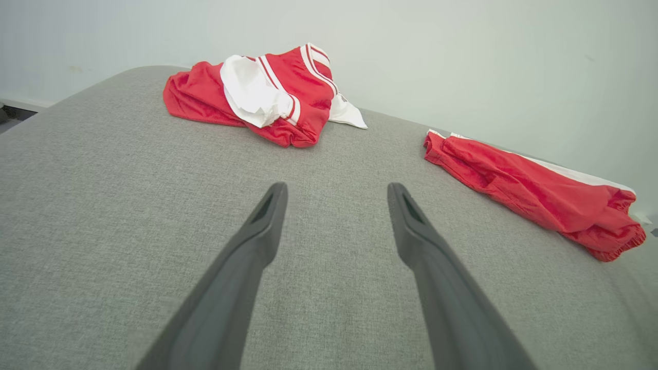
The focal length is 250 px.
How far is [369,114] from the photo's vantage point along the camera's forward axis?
472 mm

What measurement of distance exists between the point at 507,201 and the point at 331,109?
0.287 m

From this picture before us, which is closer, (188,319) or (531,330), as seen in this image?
(188,319)

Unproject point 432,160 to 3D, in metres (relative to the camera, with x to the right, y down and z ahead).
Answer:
(0.151, -0.023, 0.367)

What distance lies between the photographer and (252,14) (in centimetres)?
52.6

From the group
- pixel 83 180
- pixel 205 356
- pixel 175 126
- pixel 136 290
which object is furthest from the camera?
pixel 175 126

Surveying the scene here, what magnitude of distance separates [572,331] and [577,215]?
137 mm

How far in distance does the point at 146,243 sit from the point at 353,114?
33.9 centimetres

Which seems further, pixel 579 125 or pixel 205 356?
pixel 579 125

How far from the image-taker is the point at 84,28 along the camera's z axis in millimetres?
524

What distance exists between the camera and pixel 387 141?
389mm

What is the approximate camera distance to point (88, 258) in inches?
6.60

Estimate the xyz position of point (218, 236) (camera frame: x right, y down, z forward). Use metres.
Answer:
(-0.091, 0.049, 0.203)

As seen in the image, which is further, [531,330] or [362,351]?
[531,330]

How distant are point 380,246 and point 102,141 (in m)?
0.297

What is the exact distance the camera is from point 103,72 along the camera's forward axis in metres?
0.588

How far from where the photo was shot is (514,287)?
9.74 inches

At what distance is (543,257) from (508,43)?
525 mm

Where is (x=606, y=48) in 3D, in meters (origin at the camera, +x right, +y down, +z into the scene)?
(0.676, -0.312, 0.569)

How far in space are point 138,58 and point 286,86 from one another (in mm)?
471

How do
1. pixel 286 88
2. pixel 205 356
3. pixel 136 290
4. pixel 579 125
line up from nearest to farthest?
1. pixel 205 356
2. pixel 136 290
3. pixel 286 88
4. pixel 579 125

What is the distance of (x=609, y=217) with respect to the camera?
0.288 meters

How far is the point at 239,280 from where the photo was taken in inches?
2.52
